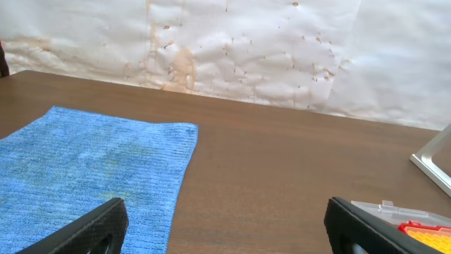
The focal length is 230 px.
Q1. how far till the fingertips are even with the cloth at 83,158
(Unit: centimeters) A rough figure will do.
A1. 20 centimeters

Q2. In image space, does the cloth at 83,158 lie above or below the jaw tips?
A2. above

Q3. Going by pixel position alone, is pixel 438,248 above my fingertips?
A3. no

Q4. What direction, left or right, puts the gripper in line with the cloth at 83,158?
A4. left

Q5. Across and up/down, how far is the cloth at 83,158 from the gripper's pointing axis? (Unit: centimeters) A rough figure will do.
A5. 22 centimeters to the left and 12 centimeters down

